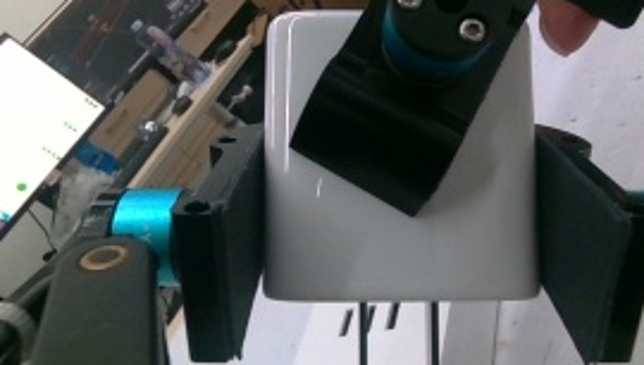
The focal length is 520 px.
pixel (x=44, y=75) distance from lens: 1.59 meters
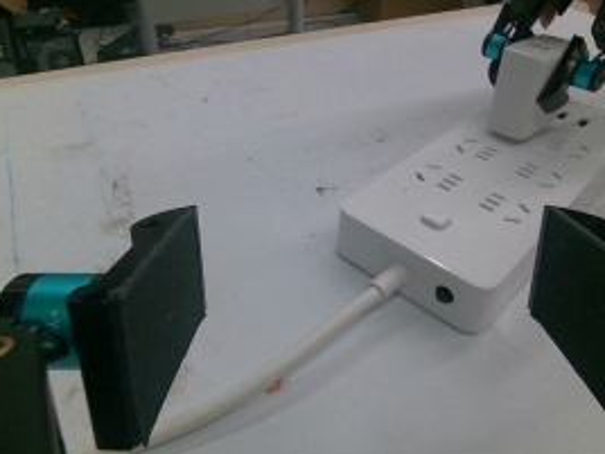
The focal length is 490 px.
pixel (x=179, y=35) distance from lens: 2.47 meters
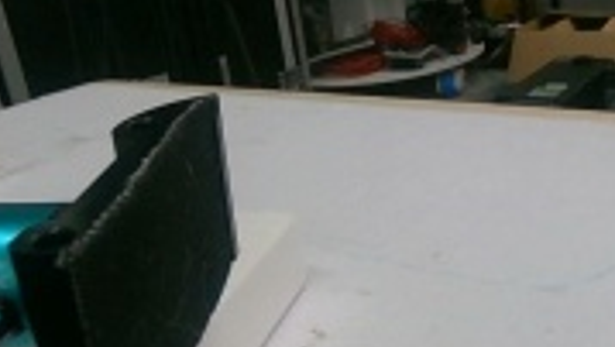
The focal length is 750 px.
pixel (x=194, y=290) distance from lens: 0.10 meters
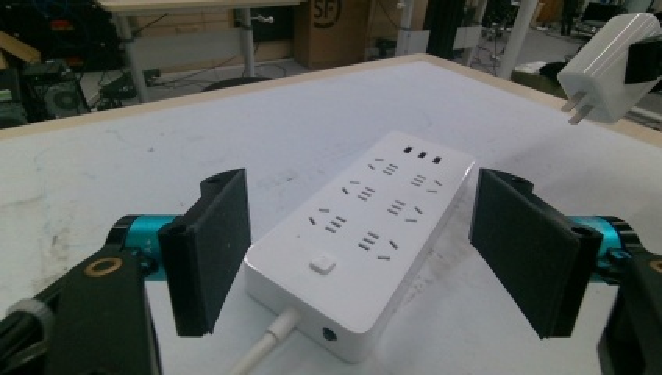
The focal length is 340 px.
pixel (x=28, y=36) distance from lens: 2.08 meters
